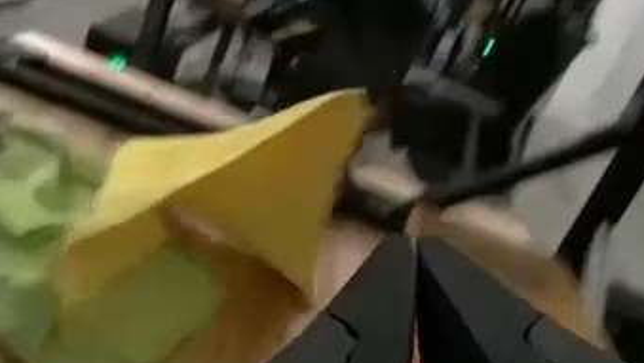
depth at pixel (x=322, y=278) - 60.4 centimetres.
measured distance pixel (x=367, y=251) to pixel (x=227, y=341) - 24.4 centimetres.
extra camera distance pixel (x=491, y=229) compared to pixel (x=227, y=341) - 28.6 centimetres.
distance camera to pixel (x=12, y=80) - 70.9 centimetres.
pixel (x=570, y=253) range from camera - 72.9 centimetres.
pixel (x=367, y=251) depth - 68.1 centimetres.
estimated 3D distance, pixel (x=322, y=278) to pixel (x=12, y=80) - 41.7 centimetres.
